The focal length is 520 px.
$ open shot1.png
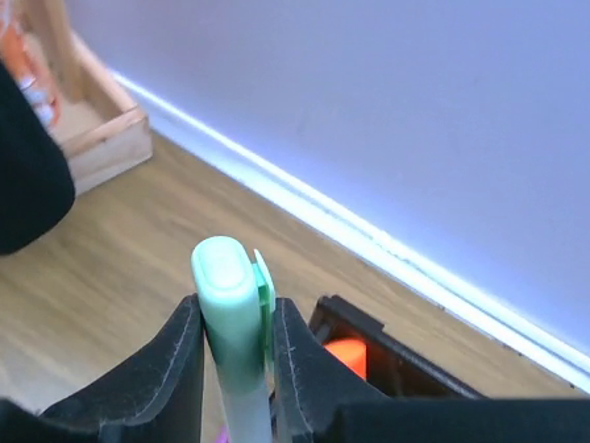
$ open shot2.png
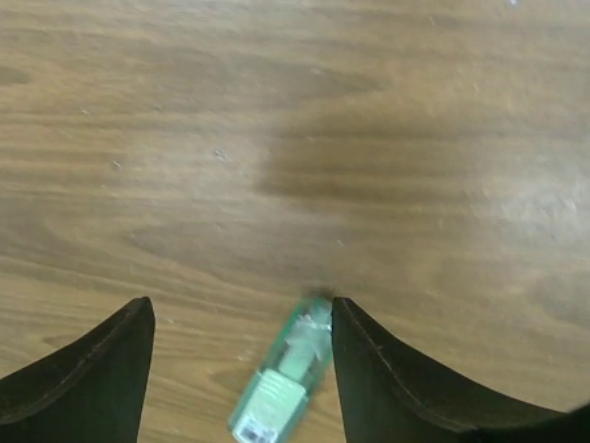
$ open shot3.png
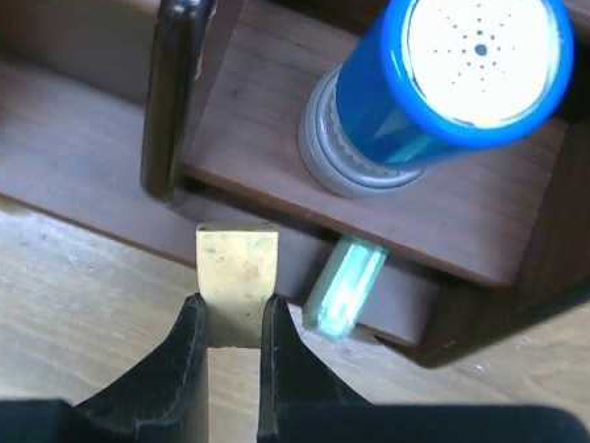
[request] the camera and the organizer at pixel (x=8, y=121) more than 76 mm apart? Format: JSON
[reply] {"result": true}
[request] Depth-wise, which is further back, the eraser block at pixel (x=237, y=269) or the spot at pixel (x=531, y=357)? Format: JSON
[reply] {"result": "spot at pixel (x=531, y=357)"}
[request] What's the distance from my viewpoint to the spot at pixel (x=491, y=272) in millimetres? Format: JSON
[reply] {"result_mm": 141}
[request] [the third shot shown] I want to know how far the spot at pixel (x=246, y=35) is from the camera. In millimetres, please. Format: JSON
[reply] {"result_mm": 132}
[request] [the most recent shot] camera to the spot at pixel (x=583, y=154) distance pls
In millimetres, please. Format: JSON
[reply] {"result_mm": 134}
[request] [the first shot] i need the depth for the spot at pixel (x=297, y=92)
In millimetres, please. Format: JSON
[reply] {"result_mm": 433}
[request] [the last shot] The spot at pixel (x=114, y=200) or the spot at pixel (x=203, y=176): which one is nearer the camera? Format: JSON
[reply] {"result": "spot at pixel (x=203, y=176)"}
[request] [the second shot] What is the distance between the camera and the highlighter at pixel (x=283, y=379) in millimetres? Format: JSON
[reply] {"result_mm": 208}
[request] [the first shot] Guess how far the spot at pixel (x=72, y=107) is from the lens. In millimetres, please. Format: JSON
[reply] {"result_mm": 500}
